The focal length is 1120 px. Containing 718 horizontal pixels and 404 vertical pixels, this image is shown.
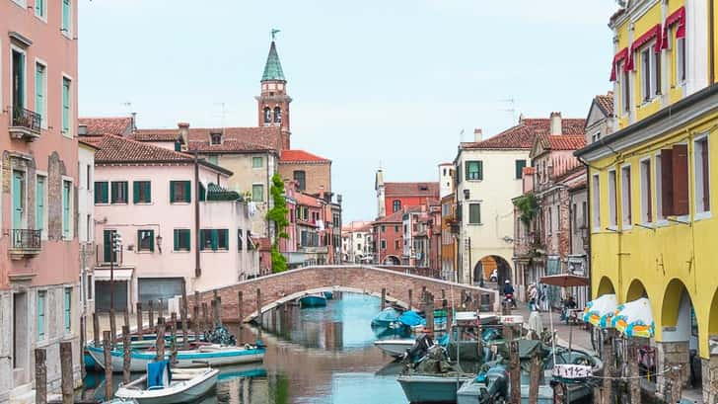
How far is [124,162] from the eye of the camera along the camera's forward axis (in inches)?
1710

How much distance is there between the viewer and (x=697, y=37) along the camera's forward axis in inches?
649

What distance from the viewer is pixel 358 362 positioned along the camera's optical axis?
3291cm

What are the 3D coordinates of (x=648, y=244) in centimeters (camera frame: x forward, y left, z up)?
(1908, -495, -72)

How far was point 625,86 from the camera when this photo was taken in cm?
2131

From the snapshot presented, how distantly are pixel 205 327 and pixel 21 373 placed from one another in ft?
60.2

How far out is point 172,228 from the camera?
143 feet

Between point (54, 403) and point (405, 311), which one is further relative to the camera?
point (405, 311)

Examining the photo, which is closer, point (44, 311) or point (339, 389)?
point (44, 311)

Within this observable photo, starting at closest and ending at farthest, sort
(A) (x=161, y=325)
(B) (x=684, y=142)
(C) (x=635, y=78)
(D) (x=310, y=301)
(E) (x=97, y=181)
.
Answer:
(B) (x=684, y=142), (C) (x=635, y=78), (A) (x=161, y=325), (E) (x=97, y=181), (D) (x=310, y=301)

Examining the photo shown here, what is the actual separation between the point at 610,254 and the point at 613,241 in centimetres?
44

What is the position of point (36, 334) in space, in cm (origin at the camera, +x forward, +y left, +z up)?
(1883, 543, -223)

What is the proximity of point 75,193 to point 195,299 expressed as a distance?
20159 mm

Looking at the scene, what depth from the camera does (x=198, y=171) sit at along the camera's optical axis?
143 feet

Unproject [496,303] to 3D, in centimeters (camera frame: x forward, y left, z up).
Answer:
(4228, -521, -385)

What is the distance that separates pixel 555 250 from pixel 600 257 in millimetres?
15380

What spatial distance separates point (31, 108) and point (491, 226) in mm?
34726

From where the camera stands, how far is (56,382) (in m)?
20.2

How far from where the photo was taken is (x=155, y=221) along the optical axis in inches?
1719

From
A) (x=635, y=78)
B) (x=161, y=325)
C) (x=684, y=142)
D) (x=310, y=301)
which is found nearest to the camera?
(x=684, y=142)

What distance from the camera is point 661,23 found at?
18.6m

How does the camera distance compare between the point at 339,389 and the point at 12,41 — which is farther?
the point at 339,389

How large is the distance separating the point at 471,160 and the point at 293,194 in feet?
54.9
